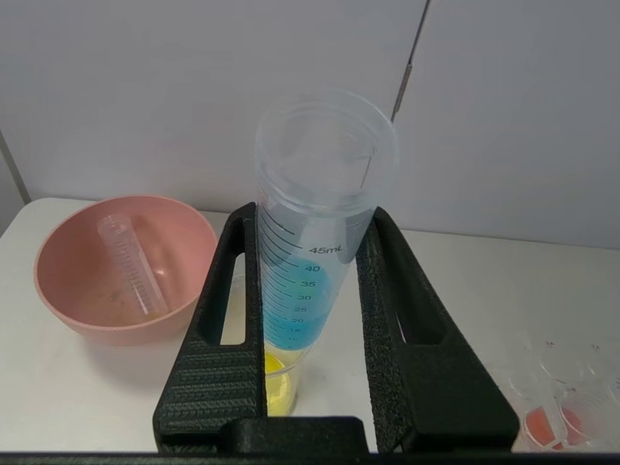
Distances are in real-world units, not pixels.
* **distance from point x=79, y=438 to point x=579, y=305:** 0.50 meters
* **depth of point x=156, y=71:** 0.36 meters
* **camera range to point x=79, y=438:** 0.31 meters
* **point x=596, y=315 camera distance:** 0.46 meters
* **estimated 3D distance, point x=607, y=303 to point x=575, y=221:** 0.10 meters
